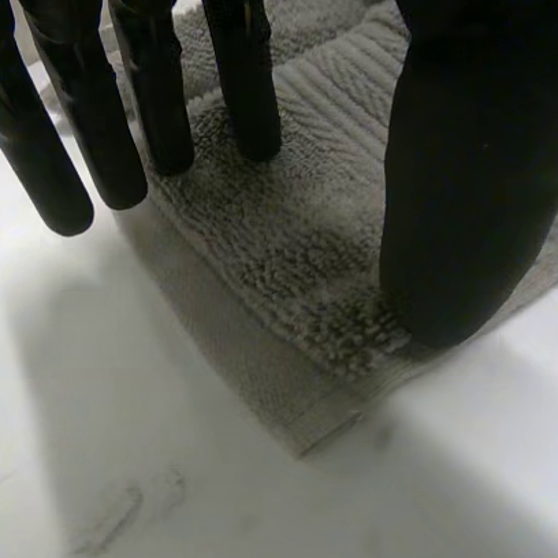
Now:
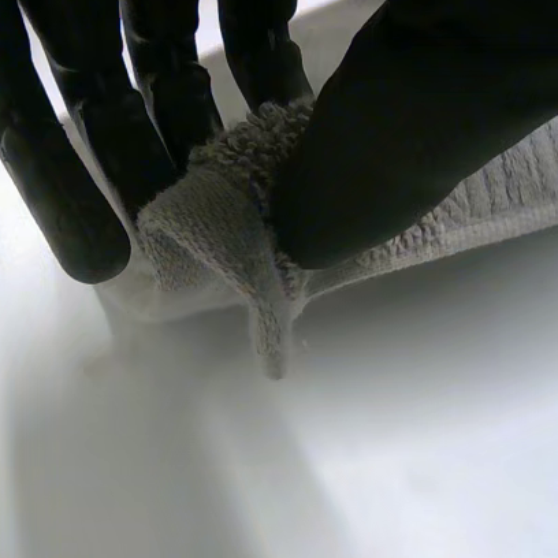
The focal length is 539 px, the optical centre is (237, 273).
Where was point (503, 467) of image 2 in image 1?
out of view
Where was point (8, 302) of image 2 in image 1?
out of view
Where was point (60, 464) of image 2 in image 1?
out of view
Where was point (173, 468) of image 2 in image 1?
out of view
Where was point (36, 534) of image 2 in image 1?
out of view
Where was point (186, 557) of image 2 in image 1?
out of view
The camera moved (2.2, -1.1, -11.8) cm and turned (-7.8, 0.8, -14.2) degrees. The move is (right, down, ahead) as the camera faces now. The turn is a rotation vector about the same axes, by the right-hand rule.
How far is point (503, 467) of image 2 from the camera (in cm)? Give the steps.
Match in image 1: out of view, so can't triangulate
Depth ≈ 17.0 cm
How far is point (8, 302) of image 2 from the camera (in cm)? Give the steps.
Match in image 1: out of view, so can't triangulate
Depth ≈ 26.4 cm
